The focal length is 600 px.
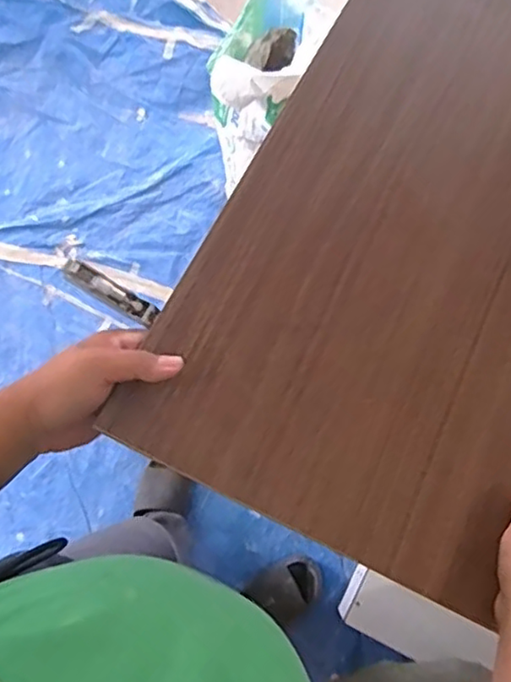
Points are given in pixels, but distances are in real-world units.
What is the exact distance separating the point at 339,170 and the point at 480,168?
0.152m

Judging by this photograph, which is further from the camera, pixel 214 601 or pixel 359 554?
pixel 359 554

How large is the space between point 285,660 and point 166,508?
962 mm

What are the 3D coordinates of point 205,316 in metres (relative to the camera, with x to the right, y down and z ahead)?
(-0.037, -0.018, 0.481)

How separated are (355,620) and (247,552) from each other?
29.3cm

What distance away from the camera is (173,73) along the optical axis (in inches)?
63.73

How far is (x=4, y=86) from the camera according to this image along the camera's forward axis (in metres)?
1.619

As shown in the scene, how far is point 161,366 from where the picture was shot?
44.0 cm

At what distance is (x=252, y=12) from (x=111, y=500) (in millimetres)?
1047

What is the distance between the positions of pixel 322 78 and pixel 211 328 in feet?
0.849

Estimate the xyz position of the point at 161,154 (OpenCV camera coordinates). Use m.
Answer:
(-0.230, -0.469, 1.584)

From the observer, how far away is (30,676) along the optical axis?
26.9cm

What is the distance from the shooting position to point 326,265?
0.521 m

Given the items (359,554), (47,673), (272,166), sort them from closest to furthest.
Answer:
(47,673) < (359,554) < (272,166)

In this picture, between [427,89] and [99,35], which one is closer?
[427,89]

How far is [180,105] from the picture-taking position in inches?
63.27

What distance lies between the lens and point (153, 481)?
132.2cm

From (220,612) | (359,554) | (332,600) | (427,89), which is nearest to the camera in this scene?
(220,612)

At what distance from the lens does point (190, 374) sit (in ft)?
1.525

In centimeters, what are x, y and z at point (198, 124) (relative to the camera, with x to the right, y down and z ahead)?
(-14.0, -54.9, 159.2)

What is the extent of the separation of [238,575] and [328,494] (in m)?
0.891

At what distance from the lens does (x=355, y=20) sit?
0.578 m

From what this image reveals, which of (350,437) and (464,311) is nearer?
(350,437)
